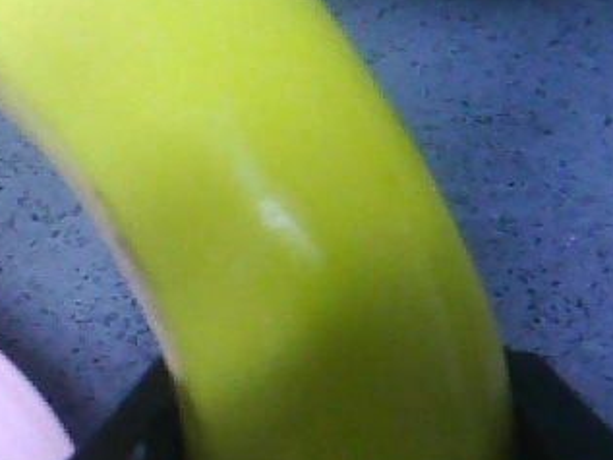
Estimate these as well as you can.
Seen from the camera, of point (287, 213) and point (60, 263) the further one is point (60, 263).
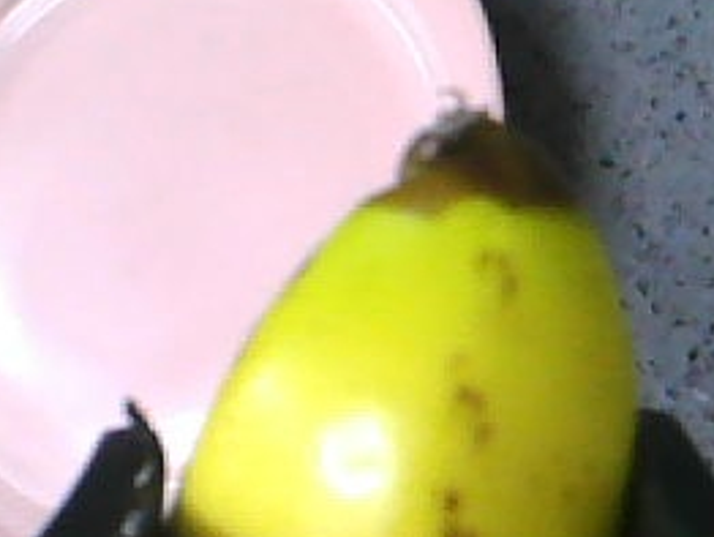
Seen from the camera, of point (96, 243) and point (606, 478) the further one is point (96, 243).
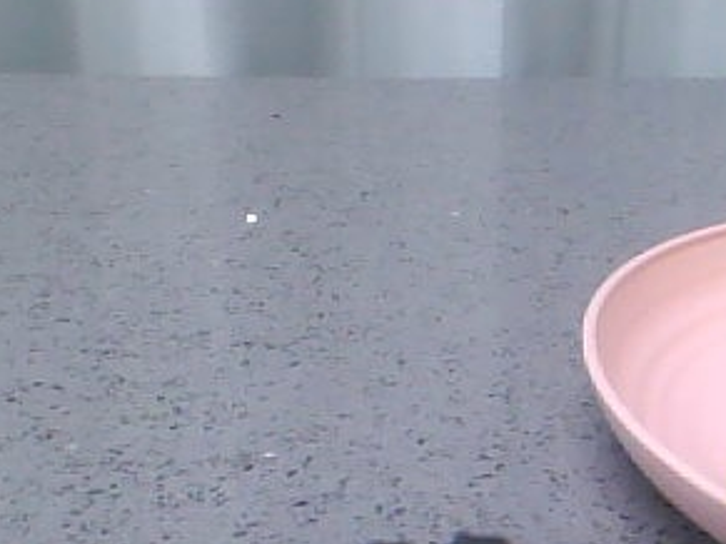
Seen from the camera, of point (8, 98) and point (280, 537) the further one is point (8, 98).
